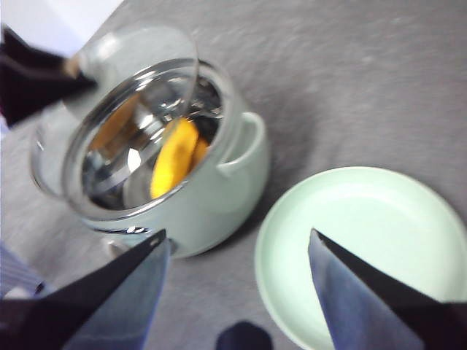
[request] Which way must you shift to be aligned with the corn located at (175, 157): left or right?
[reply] left
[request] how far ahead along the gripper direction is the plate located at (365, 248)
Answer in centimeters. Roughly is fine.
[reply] 18
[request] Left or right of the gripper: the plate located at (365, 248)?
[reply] right
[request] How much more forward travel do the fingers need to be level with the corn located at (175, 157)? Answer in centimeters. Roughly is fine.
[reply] 29
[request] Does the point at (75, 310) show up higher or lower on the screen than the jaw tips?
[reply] lower
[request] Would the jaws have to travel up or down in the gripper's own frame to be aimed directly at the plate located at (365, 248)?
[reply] down
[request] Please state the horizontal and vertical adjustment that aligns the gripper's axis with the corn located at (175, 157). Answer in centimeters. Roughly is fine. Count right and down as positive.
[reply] -8, 6
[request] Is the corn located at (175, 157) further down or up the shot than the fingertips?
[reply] up
